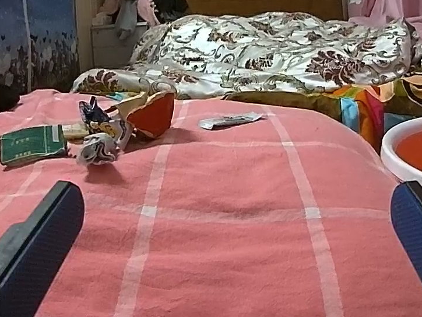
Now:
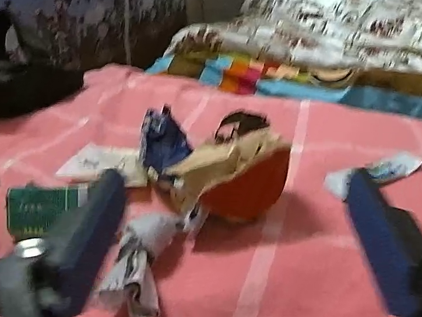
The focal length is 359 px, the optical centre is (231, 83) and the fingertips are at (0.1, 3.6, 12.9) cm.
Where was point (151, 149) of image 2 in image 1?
[88, 117]
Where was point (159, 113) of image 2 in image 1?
[88, 103]
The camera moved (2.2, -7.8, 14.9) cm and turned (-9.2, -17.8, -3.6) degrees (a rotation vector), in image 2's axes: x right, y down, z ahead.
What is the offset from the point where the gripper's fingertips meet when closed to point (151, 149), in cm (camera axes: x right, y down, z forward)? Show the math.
Same point in image 1: (88, 117)
Lens distortion: large, but it has little effect on this depth
Without the rotation = (88, 117) rotated by (9.2, 17.8, 3.6) degrees = (207, 53)
Shift in y = 53 - 149 = -96 px
Pixels from centre = 53 - 83 = -30 px
Depth = (focal length × move down - pixels from centre × move ahead) / shift = (359 × (-7.8) - (-30) × 14.9) / (-96) = (-2800.2 - (-447)) / (-96) = -2353.2 / (-96) = 24.5 cm
Right of the camera ≈ -5.6 cm
Down from the camera ≈ 4.6 cm
From the fingertips = (right, down, depth) - fingertips = (-5.6, 4.6, 24.5) - (0.1, 3.6, 12.9) = (-5.7, 1.0, 11.6) cm
Between the fingers? no
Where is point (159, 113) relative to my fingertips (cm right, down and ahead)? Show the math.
Same point in image 1: (88, 103)
Lens distortion: small
Without the rotation = (88, 103) rotated by (9.2, 17.8, 3.6) degrees = (207, 40)
Shift in y = 40 - 113 = -73 px
Pixels from centre = 40 - 83 = -43 px
Depth = (focal length × move down - pixels from centre × move ahead) / shift = (359 × (-7.8) - (-43) × 14.9) / (-73) = (-2800.2 - (-640.7)) / (-73) = -2159.5 / (-73) = 29.6 cm
Right of the camera = (x - centre x) × depth / focal length = (159 - 231) × 29.6 / 359 = -5.9 cm
Down from the camera = (y - centre y) × depth / focal length = (113 - 83) × 29.6 / 359 = 2.5 cm
From the fingertips = (right, down, depth) - fingertips = (-5.9, 2.5, 29.6) - (0.1, 3.6, 12.9) = (-6.0, -1.1, 16.7) cm
Between the fingers? no
